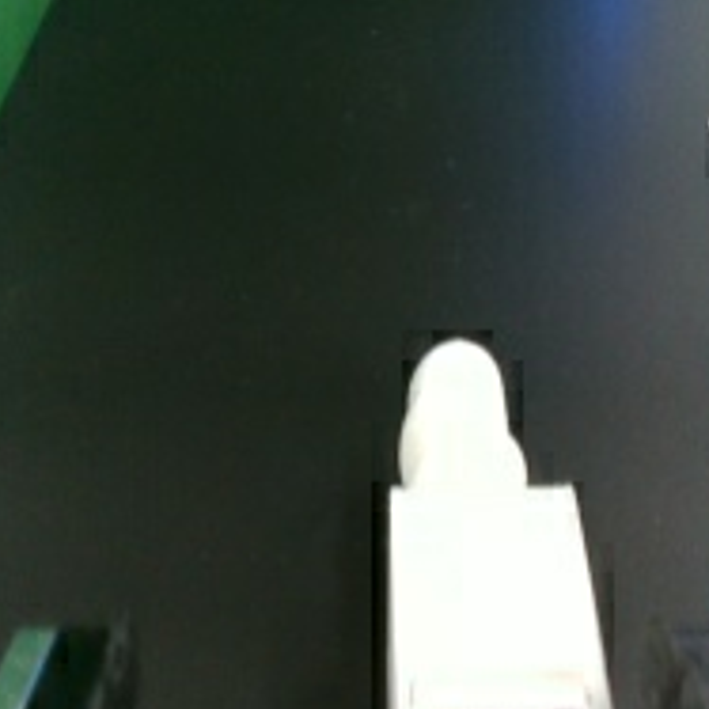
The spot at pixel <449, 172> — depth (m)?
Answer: about 0.189 m
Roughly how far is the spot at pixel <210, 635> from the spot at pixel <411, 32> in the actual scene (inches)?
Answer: about 6.0 in
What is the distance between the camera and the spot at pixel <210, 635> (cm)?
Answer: about 12.4 cm
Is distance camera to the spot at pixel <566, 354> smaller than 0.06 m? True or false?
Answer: false
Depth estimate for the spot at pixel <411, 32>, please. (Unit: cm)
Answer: about 22.7 cm
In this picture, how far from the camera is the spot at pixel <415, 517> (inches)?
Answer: about 3.8 in
